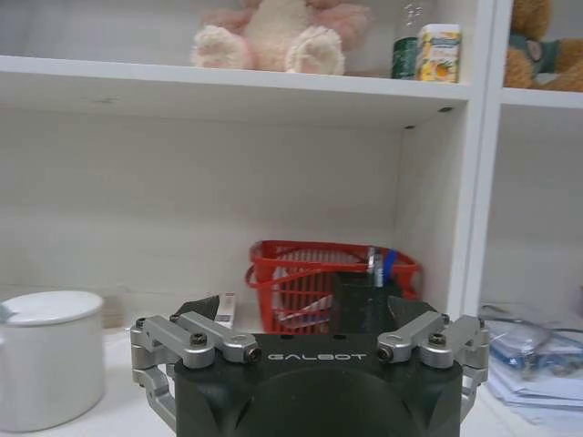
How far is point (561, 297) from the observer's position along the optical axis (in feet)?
2.221

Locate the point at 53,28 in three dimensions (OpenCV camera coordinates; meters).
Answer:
(-0.416, -0.341, 0.625)

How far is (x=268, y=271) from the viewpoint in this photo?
1.604ft

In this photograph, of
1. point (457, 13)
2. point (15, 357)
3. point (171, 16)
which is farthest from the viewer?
point (171, 16)

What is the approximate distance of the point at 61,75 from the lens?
1.315 feet

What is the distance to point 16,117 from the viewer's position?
2.092ft

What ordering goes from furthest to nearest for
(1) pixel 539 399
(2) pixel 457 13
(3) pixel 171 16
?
(3) pixel 171 16 > (2) pixel 457 13 > (1) pixel 539 399

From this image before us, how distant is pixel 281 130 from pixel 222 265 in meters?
0.271

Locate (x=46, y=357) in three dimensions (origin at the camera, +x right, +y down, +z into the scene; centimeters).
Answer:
(-19.9, 11.2, 29.0)

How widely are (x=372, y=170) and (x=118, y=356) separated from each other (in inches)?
19.42

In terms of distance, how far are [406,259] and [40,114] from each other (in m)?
0.685

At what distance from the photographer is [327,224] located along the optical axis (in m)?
0.661

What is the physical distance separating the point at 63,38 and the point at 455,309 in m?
0.768

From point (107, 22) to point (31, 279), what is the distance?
0.493 m

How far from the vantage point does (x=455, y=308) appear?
0.432 metres

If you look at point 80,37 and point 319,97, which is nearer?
point 319,97

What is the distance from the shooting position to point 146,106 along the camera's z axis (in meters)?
0.544

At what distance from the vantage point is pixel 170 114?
0.599 meters

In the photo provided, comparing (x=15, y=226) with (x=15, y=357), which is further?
(x=15, y=226)

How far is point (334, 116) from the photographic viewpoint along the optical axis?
54.7 cm

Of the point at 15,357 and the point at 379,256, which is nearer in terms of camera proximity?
the point at 15,357

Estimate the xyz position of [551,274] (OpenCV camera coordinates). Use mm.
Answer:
(500, 102, 672)

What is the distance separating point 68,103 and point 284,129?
35.0 cm
